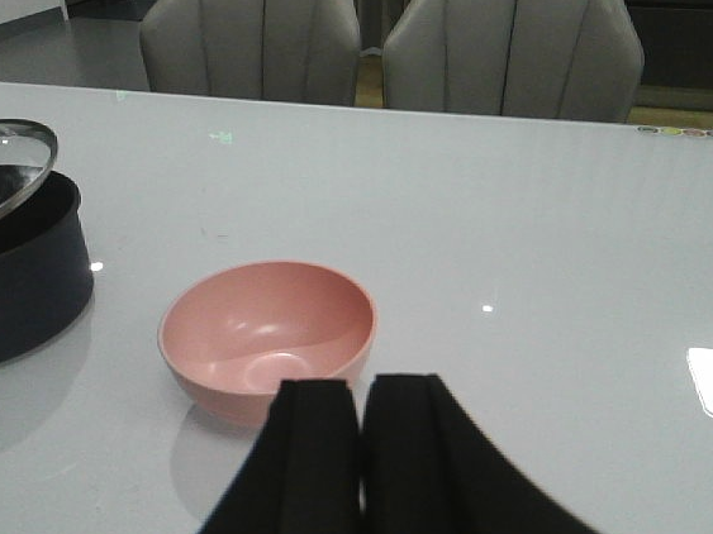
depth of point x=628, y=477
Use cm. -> 36.0 cm.
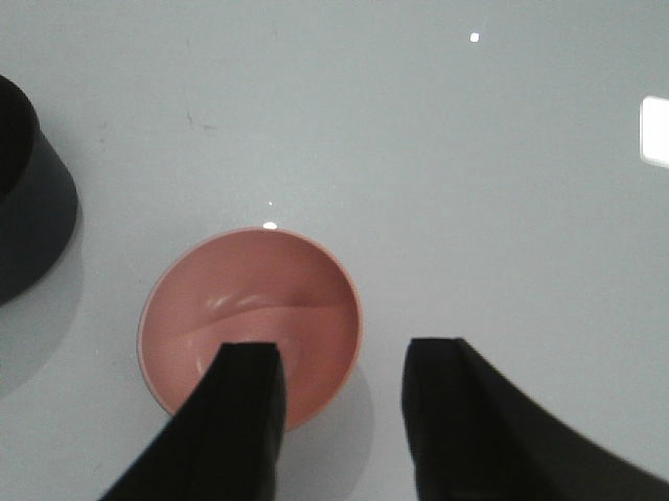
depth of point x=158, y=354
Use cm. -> 31.6 cm.
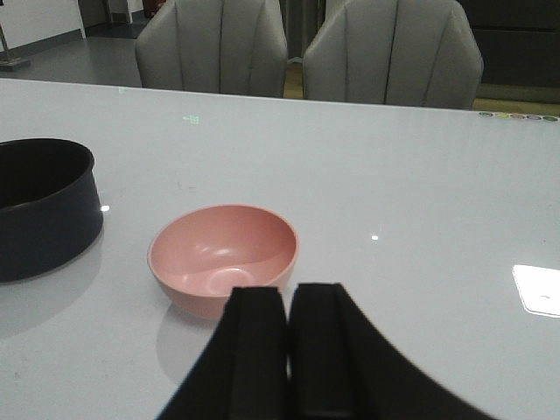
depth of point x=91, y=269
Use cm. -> 44.6 cm.
